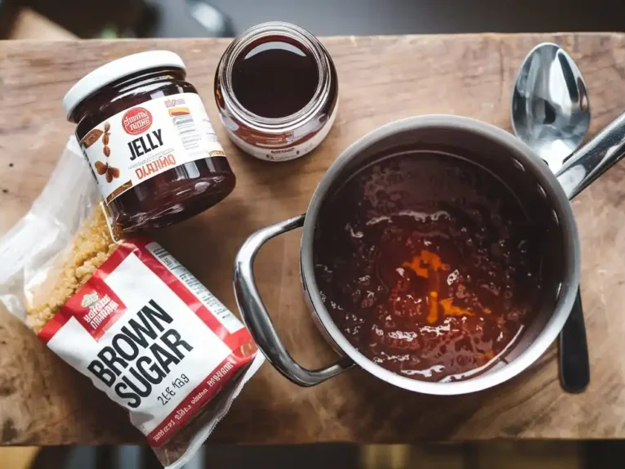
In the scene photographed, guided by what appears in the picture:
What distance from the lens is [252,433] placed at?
616 millimetres

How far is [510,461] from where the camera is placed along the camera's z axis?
97 cm

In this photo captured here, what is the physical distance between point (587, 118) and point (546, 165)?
0.18 metres

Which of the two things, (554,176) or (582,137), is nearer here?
(554,176)

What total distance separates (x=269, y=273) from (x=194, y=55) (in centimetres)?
21

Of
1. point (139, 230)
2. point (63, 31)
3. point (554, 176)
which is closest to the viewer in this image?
point (554, 176)

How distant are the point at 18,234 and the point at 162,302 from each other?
166 mm

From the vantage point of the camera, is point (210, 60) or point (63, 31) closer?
point (210, 60)

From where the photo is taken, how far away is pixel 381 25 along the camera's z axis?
0.95 m

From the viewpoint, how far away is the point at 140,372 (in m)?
0.55

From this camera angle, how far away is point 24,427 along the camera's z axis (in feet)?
2.03

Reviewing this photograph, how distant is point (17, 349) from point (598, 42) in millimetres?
613

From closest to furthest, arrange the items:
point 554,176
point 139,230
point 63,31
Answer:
point 554,176, point 139,230, point 63,31

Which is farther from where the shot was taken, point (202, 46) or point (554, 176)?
point (202, 46)

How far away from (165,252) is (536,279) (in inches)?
12.3

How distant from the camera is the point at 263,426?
2.02 ft

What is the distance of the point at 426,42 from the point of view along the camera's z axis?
0.62 meters

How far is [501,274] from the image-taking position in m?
0.55

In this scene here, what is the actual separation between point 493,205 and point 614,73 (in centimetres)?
20

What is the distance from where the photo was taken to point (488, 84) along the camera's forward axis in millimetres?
623

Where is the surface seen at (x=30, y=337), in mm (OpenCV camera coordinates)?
(-261, 96, 618)

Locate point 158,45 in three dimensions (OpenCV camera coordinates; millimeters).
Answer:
(-143, -175, 618)

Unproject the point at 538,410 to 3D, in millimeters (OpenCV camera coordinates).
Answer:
(210, 163, 618)
